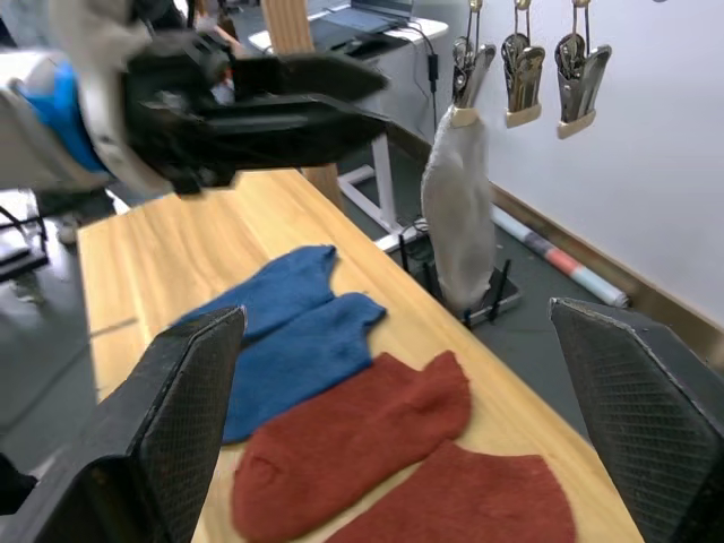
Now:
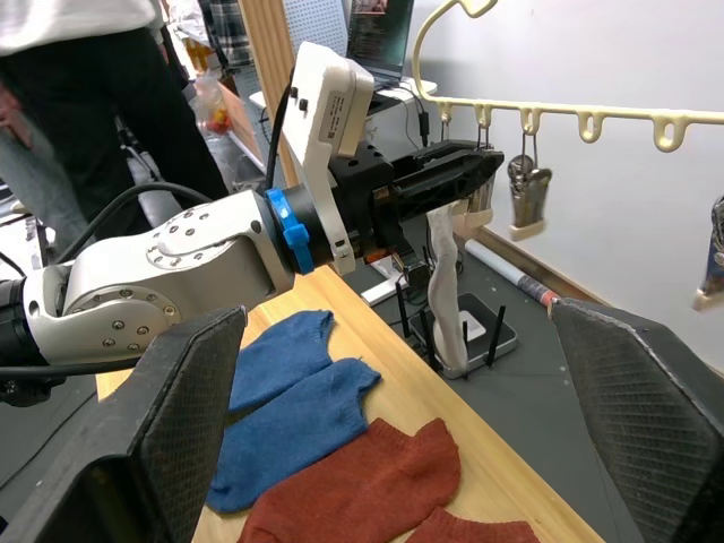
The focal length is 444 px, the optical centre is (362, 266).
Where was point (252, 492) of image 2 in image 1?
[251, 424]
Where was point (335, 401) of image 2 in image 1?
[338, 335]
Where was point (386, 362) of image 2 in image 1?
[391, 297]
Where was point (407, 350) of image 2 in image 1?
[414, 285]
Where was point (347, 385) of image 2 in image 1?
[351, 319]
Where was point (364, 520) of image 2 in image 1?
[368, 453]
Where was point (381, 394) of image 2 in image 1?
[387, 328]
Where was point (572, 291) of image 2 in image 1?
[579, 247]
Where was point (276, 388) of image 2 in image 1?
[276, 322]
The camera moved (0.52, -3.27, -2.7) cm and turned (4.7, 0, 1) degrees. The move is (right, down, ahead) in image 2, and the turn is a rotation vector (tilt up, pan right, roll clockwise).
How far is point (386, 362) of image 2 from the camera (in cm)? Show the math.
Match in image 1: (391, 297)
Lens distortion: small
Without the rotation = (391, 297) rotated by (-4.7, 0, -1) degrees = (392, 333)
Disparity in y = 333 - 362 = -29 px
Pixels from centre = 333 - 266 = 67 px
Depth = (focal length * move down - pixels from centre * move ahead) / disparity = (444 * (-3.27) - 67 * (-2.7)) / (-29) = (-1451.88 - (-180.9)) / (-29) = -1270.98 / (-29) = 43.8 cm
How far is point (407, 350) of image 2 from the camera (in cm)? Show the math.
Match in image 1: (414, 285)
Lens distortion: small
Without the rotation = (414, 285) rotated by (-4.7, 0, -1) degrees = (415, 321)
Disparity in y = 321 - 350 = -29 px
Pixels from centre = 321 - 266 = 55 px
Depth = (focal length * move down - pixels from centre * move ahead) / disparity = (444 * (-3.27) - 55 * (-2.7)) / (-29) = (-1451.88 - (-148.5)) / (-29) = -1303.38 / (-29) = 44.9 cm
